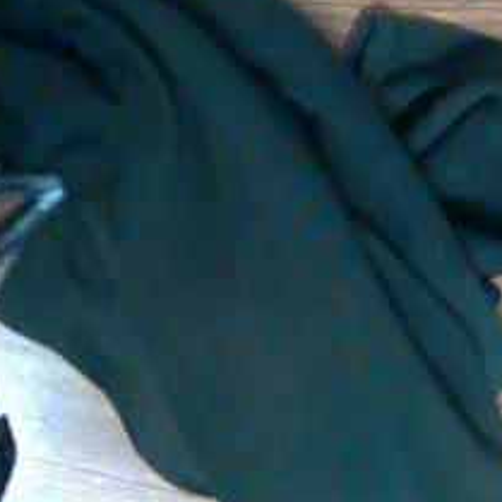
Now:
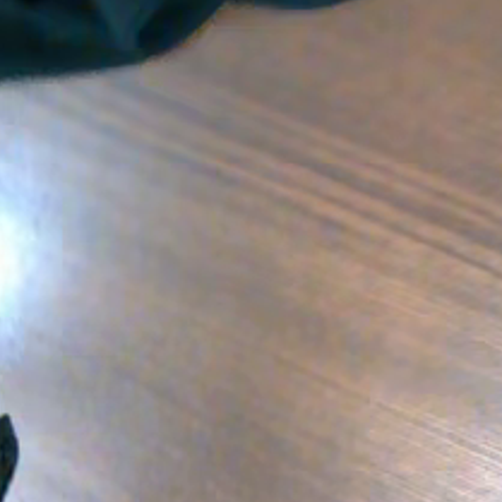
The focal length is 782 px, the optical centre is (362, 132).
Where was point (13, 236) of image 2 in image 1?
out of view
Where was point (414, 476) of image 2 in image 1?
out of view
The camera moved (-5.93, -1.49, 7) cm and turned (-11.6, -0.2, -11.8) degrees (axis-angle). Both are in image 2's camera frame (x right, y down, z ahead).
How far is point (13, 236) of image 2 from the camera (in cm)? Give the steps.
In image 1: out of view, so can't triangulate
Depth ≈ 38.0 cm
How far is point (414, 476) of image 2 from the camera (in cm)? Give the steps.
In image 1: out of view, so can't triangulate
Depth ≈ 33.2 cm
